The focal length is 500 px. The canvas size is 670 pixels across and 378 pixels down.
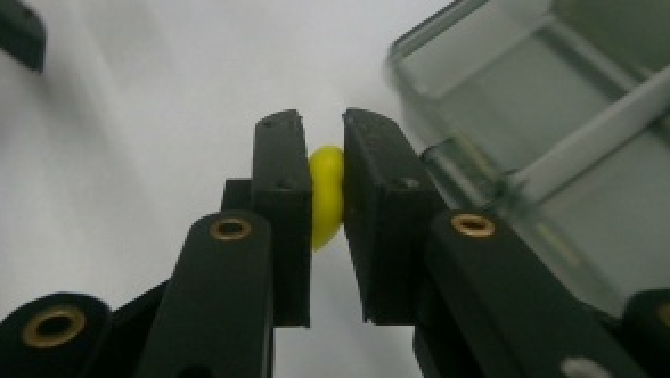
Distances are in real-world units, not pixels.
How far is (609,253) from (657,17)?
0.066 m

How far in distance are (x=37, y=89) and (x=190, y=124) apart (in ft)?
0.280

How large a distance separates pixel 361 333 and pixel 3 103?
0.193 meters

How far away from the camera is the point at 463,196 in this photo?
0.131 meters

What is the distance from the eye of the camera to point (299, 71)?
0.189 metres

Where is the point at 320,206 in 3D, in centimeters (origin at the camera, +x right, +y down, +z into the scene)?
(-0.3, 0.3, 10.0)

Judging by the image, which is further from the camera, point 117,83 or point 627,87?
point 117,83

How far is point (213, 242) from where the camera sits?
6.9 cm

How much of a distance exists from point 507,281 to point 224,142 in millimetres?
139

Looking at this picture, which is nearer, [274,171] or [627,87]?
[274,171]

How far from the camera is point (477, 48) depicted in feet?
0.534

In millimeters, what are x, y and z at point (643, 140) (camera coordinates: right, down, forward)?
(92, -15, 157)

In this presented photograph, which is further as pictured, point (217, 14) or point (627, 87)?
point (217, 14)

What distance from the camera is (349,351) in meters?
0.152

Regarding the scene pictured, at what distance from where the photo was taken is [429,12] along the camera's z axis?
188mm

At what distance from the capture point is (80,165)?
0.636ft

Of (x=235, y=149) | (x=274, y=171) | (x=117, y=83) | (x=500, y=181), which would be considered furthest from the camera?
(x=117, y=83)

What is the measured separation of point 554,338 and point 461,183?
7.7 centimetres

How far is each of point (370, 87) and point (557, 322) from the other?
13.4cm

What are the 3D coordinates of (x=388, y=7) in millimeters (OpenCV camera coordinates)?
(20, -71, 192)

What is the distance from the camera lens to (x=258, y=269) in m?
0.064

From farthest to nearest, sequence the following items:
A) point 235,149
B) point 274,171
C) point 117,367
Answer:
point 235,149
point 274,171
point 117,367

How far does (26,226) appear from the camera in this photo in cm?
18.8
